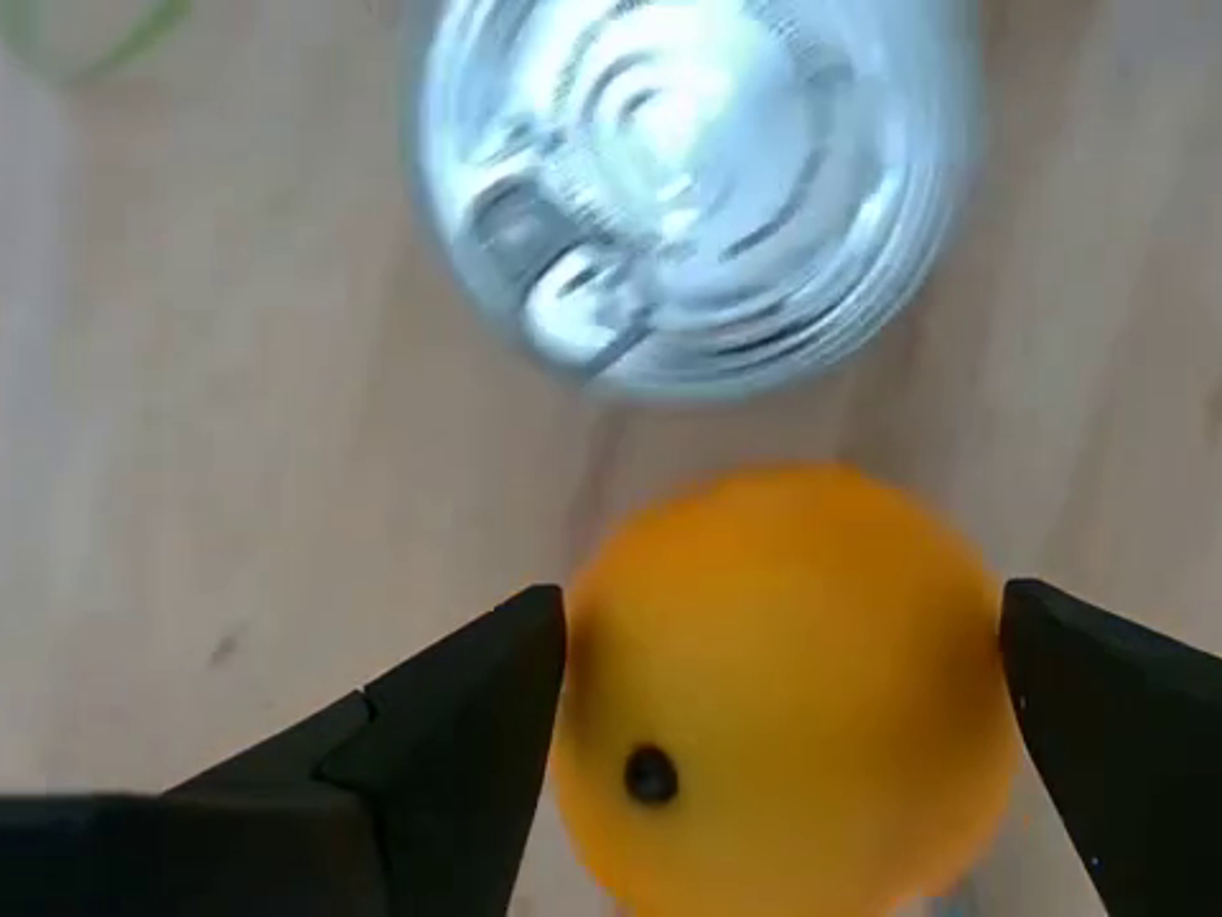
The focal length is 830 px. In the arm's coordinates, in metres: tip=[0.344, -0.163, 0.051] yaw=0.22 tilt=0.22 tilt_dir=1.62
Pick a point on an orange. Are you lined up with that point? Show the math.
Orange: pixel (772, 689)
Where the gripper would land: (780, 611)
Offset right in the image ≈ -0.002 m
Offset up in the image ≈ -0.008 m
Image right, in the arm's axes = (cos(yaw), sin(yaw)) = (cos(0.22), sin(0.22)) = (0.976, 0.218)
Image up, in the arm's axes = (-sin(yaw), cos(yaw)) = (-0.218, 0.976)
Move = offset right × image right + offset up × image up = -0.002 × (0.976, 0.218) + (-0.008) × (-0.218, 0.976) = (0.000, -0.008) m
New position = tip + move = (0.344, -0.163) + (0.000, -0.008) = (0.344, -0.171) m
Distance to move = √(0.000² + (-0.008)²) = 0.008 m
Lined up (within 0.02 m)? 0.008 < 0.02, so yes
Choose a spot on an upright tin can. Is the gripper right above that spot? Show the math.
Upright tin can: pixel (686, 177)
Where the gripper would land: (780, 611)
Offset right in the image ≈ -0.012 m
Offset up in the image ≈ 0.061 m
Image right, in the arm's axes = (cos(yaw), sin(yaw)) = (cos(0.22), sin(0.22)) = (0.976, 0.218)
Image up, in the arm's axes = (-sin(yaw), cos(yaw)) = (-0.218, 0.976)
Move = offset right × image right + offset up × image up = -0.012 × (0.976, 0.218) + 0.061 × (-0.218, 0.976) = (-0.025, 0.057) m
New position = tip + move = (0.344, -0.163) + (-0.025, 0.057) = (0.319, -0.106) m
Distance to move = √((-0.025)² + 0.057²) = 0.062 m
Lined up (within 0.02 m)? 0.062 ≥ 0.02, so no
